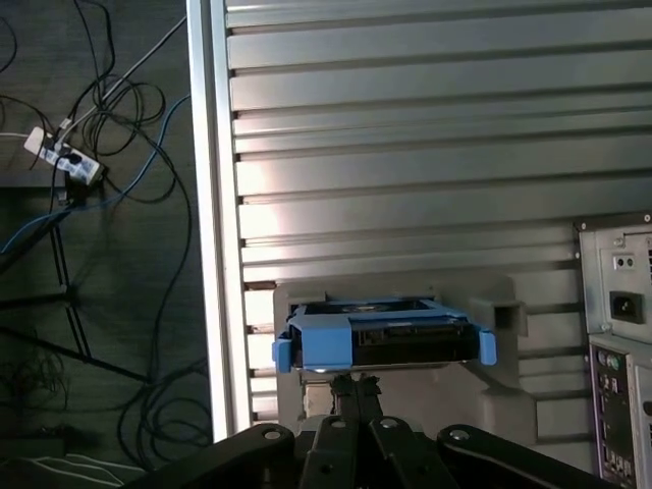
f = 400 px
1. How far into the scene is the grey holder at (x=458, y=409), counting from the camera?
approx. 35.8 cm
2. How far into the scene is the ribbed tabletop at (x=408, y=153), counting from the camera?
approx. 37.1 cm
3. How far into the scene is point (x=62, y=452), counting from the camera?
approx. 113.9 cm
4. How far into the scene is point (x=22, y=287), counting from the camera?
approx. 118.1 cm
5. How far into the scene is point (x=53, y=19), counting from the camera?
approx. 121.4 cm
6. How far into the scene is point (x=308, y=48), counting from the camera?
approx. 37.3 cm
